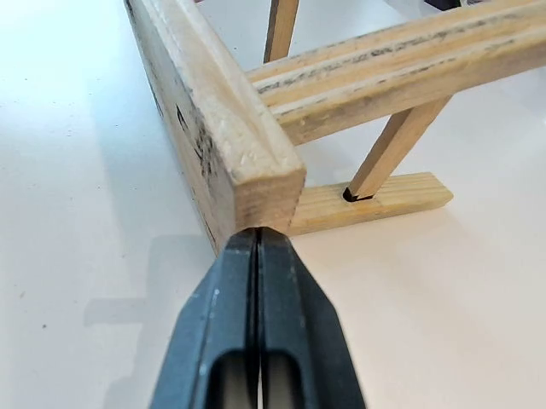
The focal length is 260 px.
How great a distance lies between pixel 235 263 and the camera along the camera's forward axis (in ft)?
0.227

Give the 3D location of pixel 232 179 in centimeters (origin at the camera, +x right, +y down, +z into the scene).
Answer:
(-1.0, -1.2, 7.6)

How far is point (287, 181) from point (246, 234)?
2.1 cm

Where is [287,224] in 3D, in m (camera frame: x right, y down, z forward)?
(0.008, 0.002, 0.102)

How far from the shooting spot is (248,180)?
0.076 meters

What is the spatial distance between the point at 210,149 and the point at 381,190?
196mm

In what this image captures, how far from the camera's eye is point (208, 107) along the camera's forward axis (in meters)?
0.089

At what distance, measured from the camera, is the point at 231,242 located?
7.7cm

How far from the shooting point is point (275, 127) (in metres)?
0.086

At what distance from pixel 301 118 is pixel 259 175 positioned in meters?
0.035

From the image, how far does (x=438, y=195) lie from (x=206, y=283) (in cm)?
25.8

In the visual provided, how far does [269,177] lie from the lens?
7.8 cm

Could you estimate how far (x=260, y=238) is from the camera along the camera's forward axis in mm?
81

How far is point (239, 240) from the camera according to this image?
0.078 metres

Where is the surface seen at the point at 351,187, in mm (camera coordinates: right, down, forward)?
(72, -28, 223)

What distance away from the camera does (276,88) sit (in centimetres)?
10.0

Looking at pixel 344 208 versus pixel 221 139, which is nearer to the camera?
pixel 221 139

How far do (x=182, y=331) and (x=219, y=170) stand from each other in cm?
4.9

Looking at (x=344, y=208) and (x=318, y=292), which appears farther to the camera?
(x=344, y=208)
